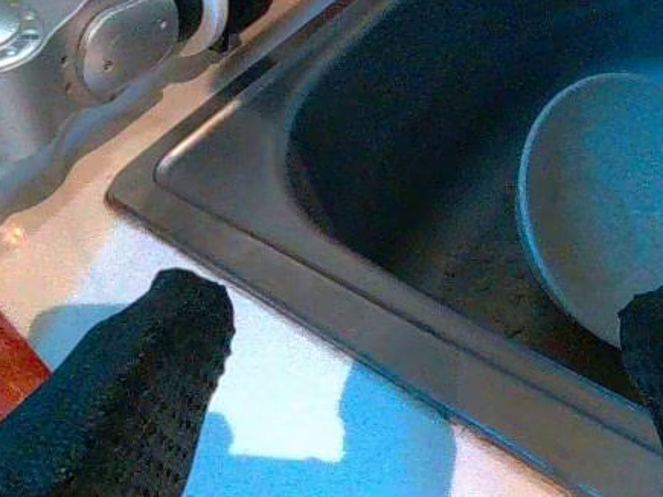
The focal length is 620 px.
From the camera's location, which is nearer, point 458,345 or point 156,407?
point 156,407

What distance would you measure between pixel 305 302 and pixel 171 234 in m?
0.079

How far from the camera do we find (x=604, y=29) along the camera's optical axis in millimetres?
427

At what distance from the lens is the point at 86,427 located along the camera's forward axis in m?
0.065

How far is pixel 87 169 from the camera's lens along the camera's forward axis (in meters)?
0.310

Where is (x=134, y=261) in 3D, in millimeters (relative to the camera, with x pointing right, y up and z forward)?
(-78, -5, 250)

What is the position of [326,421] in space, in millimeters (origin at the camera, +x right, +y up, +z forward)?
(-1, -48, 170)

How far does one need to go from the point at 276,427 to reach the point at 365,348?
3.4 centimetres

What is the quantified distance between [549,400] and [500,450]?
0.058 ft

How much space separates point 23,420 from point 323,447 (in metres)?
0.108

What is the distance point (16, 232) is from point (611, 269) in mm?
302

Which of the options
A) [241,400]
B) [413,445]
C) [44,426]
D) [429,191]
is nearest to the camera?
[44,426]

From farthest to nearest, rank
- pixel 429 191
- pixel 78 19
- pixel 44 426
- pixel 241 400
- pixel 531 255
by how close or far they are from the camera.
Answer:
pixel 429 191 → pixel 531 255 → pixel 78 19 → pixel 241 400 → pixel 44 426

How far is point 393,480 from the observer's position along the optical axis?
0.499 feet

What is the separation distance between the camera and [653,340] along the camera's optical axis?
3.51 inches

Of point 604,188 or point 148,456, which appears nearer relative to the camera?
point 148,456

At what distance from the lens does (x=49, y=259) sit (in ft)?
0.901

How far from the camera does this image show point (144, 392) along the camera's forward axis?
75 mm

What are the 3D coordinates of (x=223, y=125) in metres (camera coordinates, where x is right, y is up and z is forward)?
(-0.050, 0.057, 0.287)

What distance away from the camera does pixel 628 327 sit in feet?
0.313

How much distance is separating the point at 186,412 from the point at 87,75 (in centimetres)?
22.2

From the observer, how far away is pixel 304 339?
191mm
